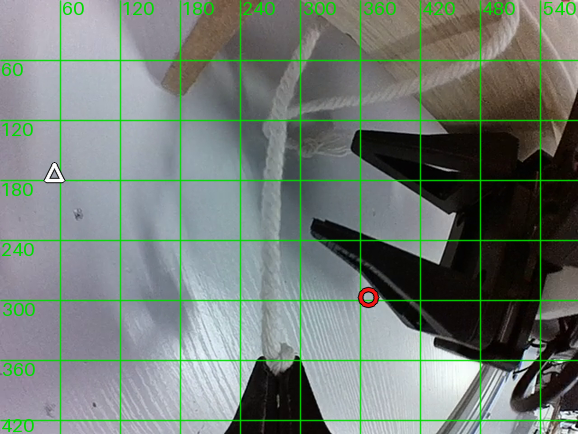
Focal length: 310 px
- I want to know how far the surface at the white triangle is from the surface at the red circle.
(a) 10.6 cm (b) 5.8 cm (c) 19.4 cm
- c
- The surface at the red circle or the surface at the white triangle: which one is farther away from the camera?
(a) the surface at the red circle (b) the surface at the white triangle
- a
